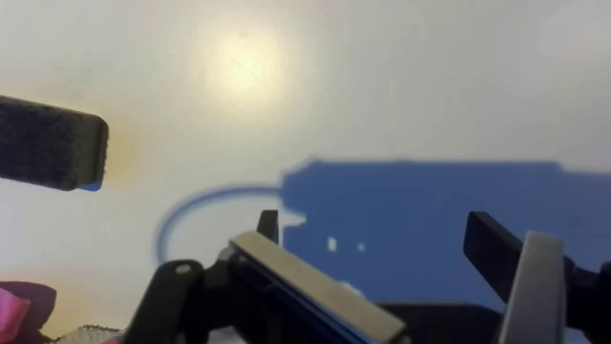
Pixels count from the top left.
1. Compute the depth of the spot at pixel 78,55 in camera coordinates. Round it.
about 9 inches
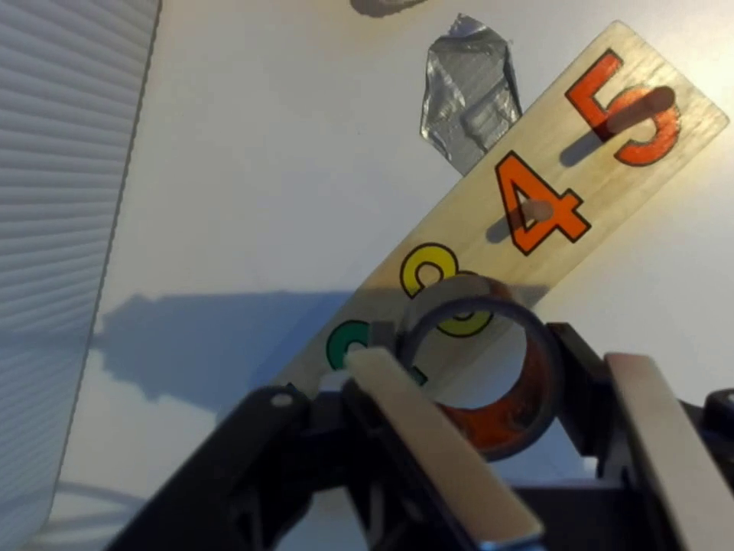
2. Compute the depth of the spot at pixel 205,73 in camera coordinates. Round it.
about 10 inches
